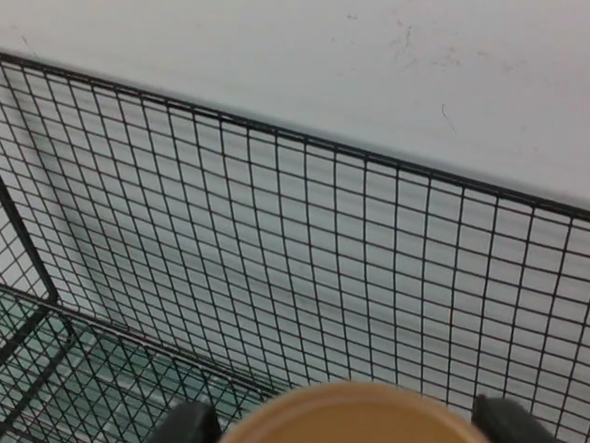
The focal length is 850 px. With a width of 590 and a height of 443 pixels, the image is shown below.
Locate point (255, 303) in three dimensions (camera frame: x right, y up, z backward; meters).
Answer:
(-0.023, -0.049, -0.505)

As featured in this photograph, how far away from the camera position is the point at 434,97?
0.324 m

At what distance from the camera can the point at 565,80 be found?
291 millimetres

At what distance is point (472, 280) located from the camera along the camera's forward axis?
0.389 metres

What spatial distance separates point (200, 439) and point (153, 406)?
1.590ft

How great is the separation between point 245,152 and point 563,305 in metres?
0.160

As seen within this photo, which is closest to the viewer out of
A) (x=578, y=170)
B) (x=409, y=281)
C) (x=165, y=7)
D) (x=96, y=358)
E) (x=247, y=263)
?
(x=578, y=170)

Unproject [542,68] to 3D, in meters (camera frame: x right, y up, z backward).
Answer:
(0.085, 0.052, -0.292)

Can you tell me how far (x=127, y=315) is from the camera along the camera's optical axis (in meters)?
0.606

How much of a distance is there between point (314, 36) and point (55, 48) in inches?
5.81

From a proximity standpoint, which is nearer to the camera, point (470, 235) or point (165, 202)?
point (470, 235)

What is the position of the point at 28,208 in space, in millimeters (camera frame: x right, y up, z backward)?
(-170, 8, -548)

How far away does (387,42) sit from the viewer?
1.034ft

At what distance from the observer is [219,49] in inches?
14.18

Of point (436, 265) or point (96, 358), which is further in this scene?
point (96, 358)

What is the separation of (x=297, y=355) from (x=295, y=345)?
0.011 m

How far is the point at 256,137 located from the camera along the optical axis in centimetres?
38.6

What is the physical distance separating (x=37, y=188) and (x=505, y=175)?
30.0 centimetres

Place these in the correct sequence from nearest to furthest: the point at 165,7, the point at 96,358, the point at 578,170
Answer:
1. the point at 578,170
2. the point at 165,7
3. the point at 96,358

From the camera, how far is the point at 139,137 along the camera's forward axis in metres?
0.433

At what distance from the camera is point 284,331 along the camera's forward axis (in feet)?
1.657

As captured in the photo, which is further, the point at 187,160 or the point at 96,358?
the point at 96,358

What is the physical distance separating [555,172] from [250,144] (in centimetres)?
14.0
